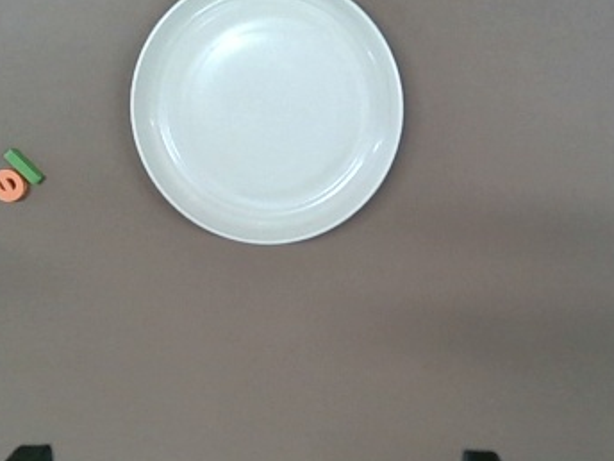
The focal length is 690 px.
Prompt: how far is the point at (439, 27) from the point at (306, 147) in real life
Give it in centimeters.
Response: 13.4 cm

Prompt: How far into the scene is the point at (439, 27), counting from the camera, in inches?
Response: 20.1 in

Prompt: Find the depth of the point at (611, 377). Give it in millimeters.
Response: 580 mm

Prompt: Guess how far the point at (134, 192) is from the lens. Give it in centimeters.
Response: 54.2 cm

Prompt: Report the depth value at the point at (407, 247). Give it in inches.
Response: 21.8 in

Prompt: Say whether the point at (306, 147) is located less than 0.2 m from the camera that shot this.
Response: no

